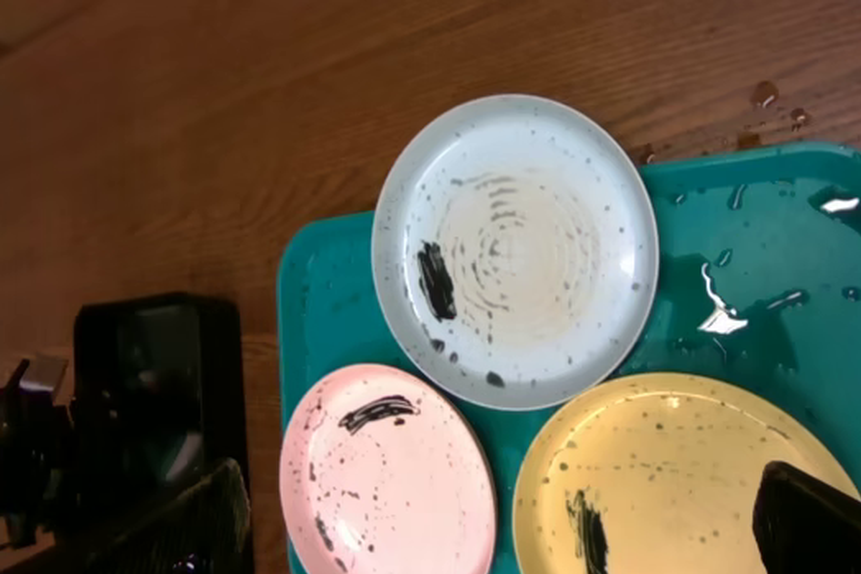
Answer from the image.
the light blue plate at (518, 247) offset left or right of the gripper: 1.1 cm right
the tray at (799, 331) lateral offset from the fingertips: 15.5 cm right
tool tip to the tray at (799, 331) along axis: 17.1 cm
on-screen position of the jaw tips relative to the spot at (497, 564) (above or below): above
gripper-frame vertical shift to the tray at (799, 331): 6.1 cm down
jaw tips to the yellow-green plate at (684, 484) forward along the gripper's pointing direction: 15.3 cm
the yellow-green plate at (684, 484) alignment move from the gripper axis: 10.2 cm right, 14.7 cm down
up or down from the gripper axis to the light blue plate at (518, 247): down
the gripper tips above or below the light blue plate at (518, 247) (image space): below
